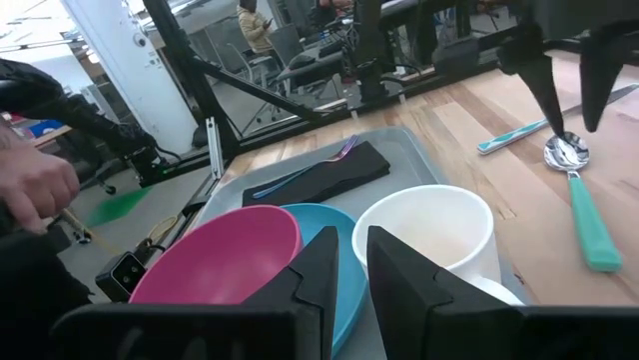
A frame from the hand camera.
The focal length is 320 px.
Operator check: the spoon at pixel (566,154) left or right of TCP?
Right
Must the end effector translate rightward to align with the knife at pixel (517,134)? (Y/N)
Y
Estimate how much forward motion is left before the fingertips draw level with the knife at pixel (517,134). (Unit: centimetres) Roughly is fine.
32 cm
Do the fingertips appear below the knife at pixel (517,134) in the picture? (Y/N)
Y
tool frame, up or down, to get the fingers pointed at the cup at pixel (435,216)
Down
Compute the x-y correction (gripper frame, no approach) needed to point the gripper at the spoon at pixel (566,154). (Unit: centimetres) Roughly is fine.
Right: 25 cm, down: 4 cm
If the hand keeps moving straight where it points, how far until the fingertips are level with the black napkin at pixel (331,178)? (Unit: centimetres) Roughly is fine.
36 cm
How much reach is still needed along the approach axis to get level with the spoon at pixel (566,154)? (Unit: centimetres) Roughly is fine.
24 cm
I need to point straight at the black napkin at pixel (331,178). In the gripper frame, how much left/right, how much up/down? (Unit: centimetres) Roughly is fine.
Right: 1 cm, down: 11 cm
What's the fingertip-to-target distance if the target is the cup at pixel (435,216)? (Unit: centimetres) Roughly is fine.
15 cm
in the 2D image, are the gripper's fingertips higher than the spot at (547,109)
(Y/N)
N
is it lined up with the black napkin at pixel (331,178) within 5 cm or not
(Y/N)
N
